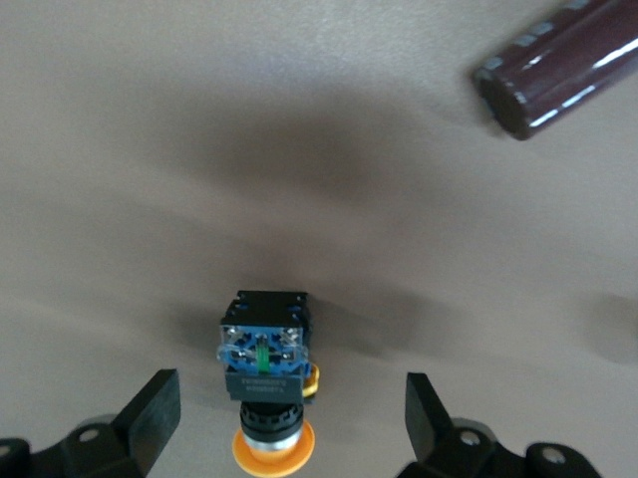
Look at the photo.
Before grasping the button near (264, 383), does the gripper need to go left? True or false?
true
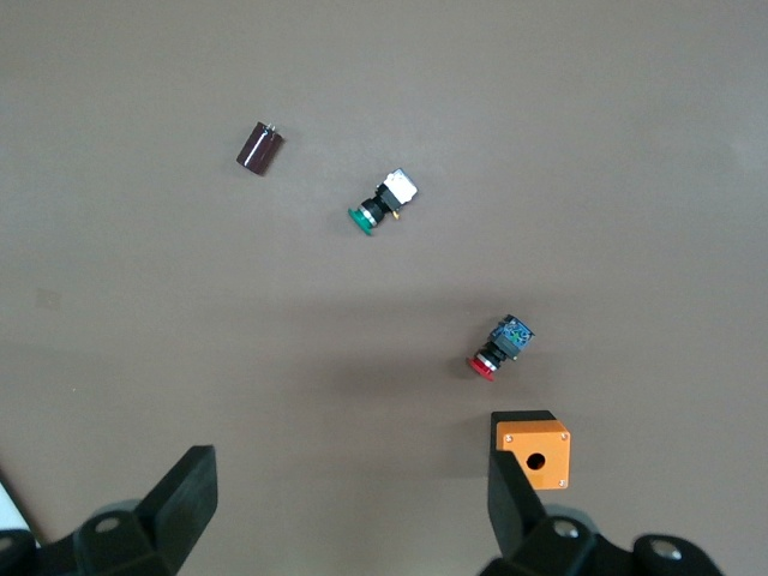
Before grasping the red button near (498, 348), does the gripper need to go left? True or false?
false
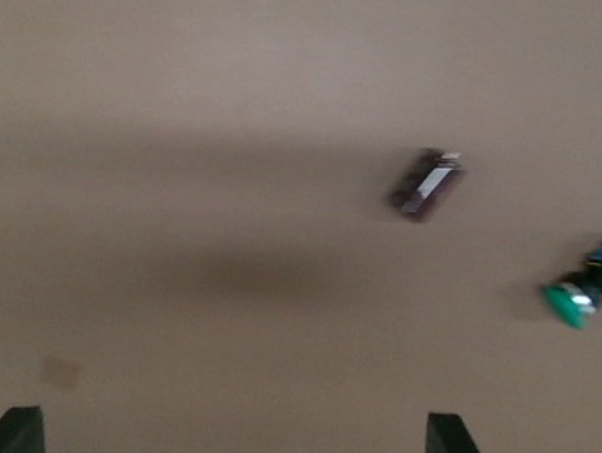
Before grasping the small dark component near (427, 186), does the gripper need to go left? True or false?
false
